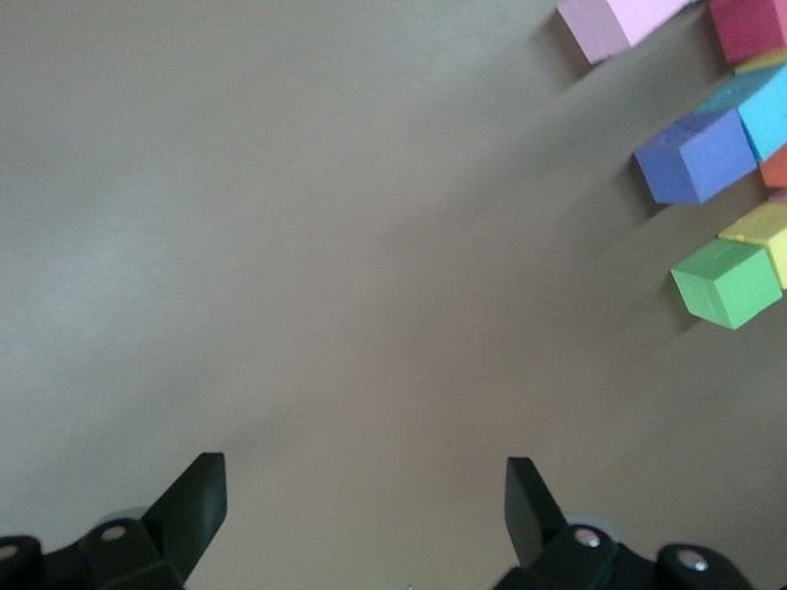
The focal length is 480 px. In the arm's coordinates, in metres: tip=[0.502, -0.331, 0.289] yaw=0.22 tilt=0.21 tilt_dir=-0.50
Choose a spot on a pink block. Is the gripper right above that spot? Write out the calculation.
Pink block: pixel (608, 27)
Where the gripper would land: (337, 299)
Gap right in the image ≈ 0.229 m
Gap up in the image ≈ 0.226 m
Image right, in the arm's axes = (cos(yaw), sin(yaw)) = (cos(0.22), sin(0.22)) = (0.976, 0.218)
Image up, in the arm's axes = (-sin(yaw), cos(yaw)) = (-0.218, 0.976)
Move = gap right × image right + gap up × image up = 0.229 × (0.976, 0.218) + 0.226 × (-0.218, 0.976) = (0.174, 0.270) m
New position = tip + move = (0.502, -0.331) + (0.174, 0.270) = (0.676, -0.061) m
Distance to move = √(0.174² + 0.270²) = 0.321 m
Lined up (within 0.02 m)? 0.321 ≥ 0.02, so no
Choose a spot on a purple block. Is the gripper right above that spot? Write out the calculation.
Purple block: pixel (703, 154)
Where the gripper would land: (337, 299)
Gap right in the image ≈ 0.322 m
Gap up in the image ≈ 0.125 m
Image right, in the arm's axes = (cos(yaw), sin(yaw)) = (cos(0.22), sin(0.22)) = (0.976, 0.218)
Image up, in the arm's axes = (-sin(yaw), cos(yaw)) = (-0.218, 0.976)
Move = gap right × image right + gap up × image up = 0.322 × (0.976, 0.218) + 0.125 × (-0.218, 0.976) = (0.287, 0.192) m
New position = tip + move = (0.502, -0.331) + (0.287, 0.192) = (0.789, -0.139) m
Distance to move = √(0.287² + 0.192²) = 0.345 m
Lined up (within 0.02 m)? 0.345 ≥ 0.02, so no
